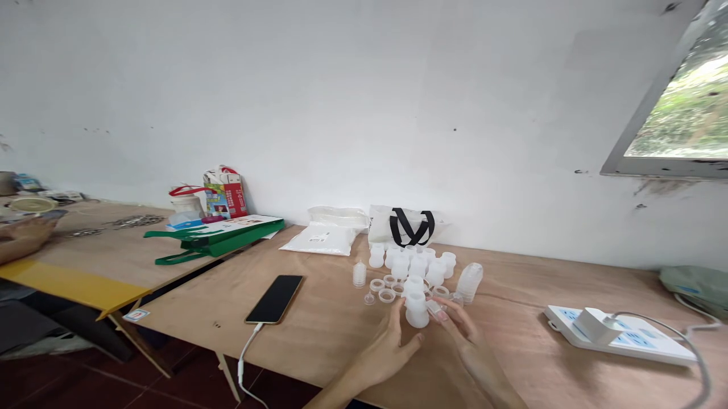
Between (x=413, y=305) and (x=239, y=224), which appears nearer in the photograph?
(x=413, y=305)

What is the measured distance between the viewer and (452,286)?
533 mm

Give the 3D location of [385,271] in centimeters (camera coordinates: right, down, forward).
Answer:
(5.3, 28.3, 59.5)

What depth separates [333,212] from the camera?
85.6 centimetres

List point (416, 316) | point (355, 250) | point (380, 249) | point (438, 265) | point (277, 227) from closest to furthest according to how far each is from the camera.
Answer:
point (416, 316)
point (438, 265)
point (380, 249)
point (355, 250)
point (277, 227)

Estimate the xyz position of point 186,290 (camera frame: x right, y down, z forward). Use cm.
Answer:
(-52.3, 31.7, 51.8)

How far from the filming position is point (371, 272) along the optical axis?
0.592m

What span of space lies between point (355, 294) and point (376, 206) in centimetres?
34.4

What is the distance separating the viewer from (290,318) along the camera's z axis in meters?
0.422

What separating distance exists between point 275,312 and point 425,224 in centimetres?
49.2

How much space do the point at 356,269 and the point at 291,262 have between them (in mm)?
265

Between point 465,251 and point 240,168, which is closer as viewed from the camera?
point 465,251

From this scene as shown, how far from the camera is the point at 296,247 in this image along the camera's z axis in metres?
0.707

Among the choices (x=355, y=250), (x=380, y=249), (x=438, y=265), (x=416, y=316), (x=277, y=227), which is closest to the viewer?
(x=416, y=316)

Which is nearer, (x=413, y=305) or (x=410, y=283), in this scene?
(x=413, y=305)

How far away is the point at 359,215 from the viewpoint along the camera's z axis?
0.815 meters

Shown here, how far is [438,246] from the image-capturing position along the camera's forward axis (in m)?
0.792

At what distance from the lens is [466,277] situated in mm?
458

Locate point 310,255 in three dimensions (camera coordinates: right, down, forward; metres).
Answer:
(-0.217, 0.242, 0.677)

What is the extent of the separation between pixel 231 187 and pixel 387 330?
96.4 centimetres

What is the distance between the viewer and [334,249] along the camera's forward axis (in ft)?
2.189

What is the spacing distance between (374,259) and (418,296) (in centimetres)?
24.4

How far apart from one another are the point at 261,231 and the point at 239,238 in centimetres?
10.2
